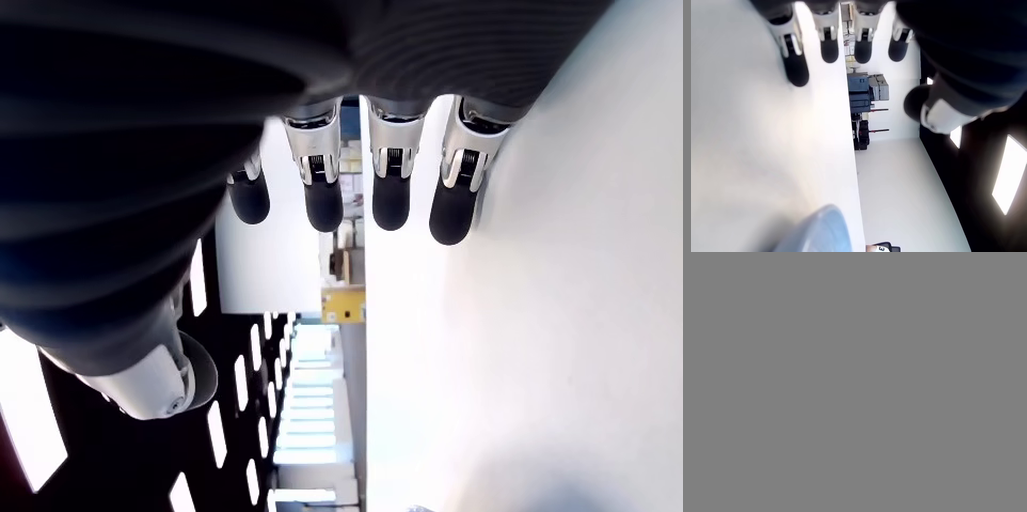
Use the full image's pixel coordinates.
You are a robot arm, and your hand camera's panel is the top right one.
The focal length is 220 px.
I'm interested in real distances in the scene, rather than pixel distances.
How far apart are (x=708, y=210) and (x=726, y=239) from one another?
1.3 cm

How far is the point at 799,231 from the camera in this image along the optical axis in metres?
0.073

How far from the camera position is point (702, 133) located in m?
0.052

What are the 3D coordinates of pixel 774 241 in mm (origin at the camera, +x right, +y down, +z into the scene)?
(-40, 55, 88)

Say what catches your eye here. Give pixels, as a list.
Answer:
- plate (822, 231)

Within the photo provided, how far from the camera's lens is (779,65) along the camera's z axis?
0.350ft

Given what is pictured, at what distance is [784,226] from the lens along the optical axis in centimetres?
10.3

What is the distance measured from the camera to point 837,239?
13.0cm

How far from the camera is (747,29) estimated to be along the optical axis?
0.073 metres

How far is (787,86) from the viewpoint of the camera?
122 mm

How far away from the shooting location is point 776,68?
0.341 feet

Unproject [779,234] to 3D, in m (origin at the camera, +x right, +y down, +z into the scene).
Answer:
(-0.040, 0.054, 0.094)
